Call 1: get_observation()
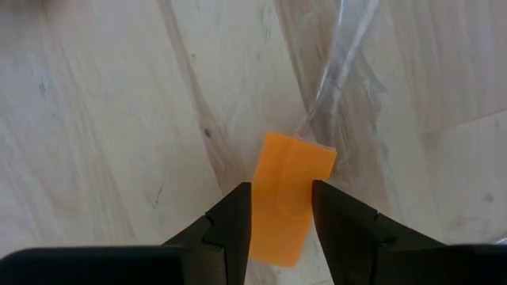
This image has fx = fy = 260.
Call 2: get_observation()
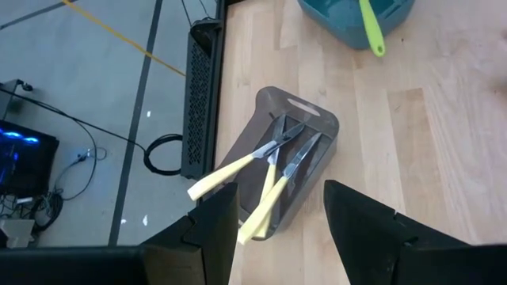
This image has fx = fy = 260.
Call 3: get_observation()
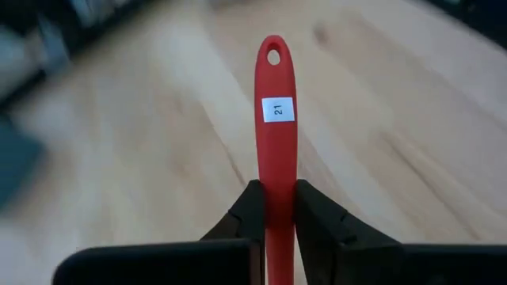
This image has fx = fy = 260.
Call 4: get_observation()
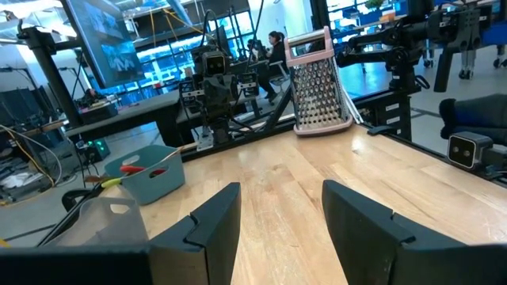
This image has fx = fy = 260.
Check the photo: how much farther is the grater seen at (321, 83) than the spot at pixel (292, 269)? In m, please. Close to 0.342 m.
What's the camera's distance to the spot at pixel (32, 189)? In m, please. Roughly 3.642 m.
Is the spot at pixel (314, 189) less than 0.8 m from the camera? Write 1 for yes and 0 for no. 1
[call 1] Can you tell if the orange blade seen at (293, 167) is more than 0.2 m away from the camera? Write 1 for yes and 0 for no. 0
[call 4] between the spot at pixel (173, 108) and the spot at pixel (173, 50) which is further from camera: The spot at pixel (173, 50), it's more distant.
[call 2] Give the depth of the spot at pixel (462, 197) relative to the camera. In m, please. Somewhere near 0.330 m.
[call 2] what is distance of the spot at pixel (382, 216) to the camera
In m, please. The spot at pixel (382, 216) sits about 0.072 m away.
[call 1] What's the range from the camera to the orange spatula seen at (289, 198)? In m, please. Around 0.113 m.
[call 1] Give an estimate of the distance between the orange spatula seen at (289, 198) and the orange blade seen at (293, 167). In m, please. Just about 0.014 m.
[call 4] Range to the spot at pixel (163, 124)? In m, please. About 1.071 m from the camera.
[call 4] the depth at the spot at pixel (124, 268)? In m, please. The spot at pixel (124, 268) sits about 0.036 m away.
